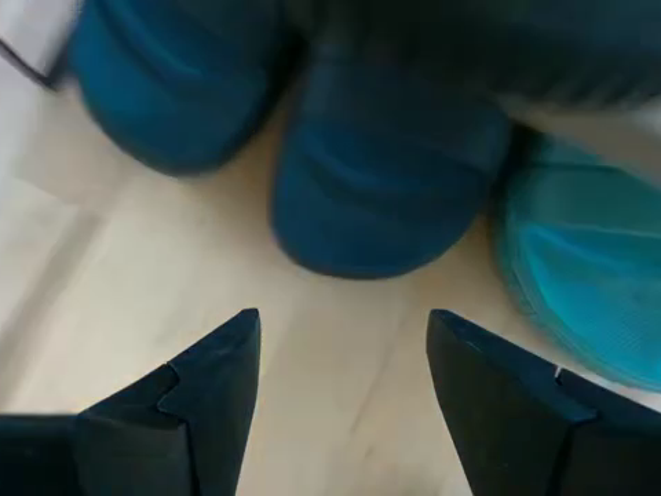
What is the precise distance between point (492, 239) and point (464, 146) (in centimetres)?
5.8

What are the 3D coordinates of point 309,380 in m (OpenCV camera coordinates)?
(-0.010, 0.059, 0.197)

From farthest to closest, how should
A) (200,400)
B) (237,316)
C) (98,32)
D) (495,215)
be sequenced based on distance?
(495,215) > (98,32) > (237,316) > (200,400)

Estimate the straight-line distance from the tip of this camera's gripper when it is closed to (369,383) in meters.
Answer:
0.101

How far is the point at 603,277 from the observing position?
0.664ft

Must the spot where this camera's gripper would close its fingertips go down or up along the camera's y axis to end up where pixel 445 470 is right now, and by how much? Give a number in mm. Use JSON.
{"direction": "down", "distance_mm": 79}

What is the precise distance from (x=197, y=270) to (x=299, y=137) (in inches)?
2.88

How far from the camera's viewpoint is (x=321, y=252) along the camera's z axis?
0.610ft

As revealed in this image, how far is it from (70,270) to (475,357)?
0.573ft

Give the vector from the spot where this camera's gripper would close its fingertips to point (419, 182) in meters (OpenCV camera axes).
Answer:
(0.033, -0.045, 0.066)

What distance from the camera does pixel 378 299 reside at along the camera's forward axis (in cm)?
20.5

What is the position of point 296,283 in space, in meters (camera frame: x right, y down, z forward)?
(-0.016, 0.016, 0.200)

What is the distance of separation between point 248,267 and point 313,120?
0.070m

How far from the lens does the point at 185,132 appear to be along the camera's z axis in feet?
0.579

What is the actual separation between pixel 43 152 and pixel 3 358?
9.1cm

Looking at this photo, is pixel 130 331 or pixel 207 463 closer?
pixel 207 463

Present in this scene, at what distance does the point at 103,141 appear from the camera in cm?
19.2

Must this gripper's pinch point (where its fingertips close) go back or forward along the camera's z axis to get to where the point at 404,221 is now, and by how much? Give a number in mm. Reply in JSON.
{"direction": "forward", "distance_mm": 72}

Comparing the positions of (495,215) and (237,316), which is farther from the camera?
(495,215)

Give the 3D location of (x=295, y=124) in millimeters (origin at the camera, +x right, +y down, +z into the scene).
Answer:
(-15, -51, 183)

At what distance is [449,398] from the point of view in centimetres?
8.8

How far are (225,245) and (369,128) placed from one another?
8.0 centimetres

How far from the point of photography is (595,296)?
20.0 centimetres

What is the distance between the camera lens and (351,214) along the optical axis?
0.180 m

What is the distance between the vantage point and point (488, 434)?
2.93 inches

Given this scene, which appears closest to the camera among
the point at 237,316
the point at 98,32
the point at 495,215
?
the point at 237,316

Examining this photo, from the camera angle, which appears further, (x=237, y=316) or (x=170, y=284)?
(x=170, y=284)
